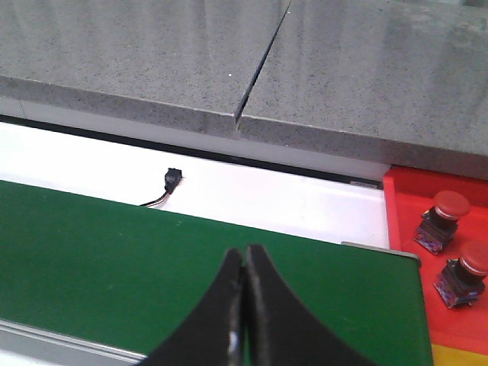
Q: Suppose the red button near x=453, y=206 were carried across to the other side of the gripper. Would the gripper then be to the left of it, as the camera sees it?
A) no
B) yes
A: A)
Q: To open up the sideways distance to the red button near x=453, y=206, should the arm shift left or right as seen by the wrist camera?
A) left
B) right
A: A)
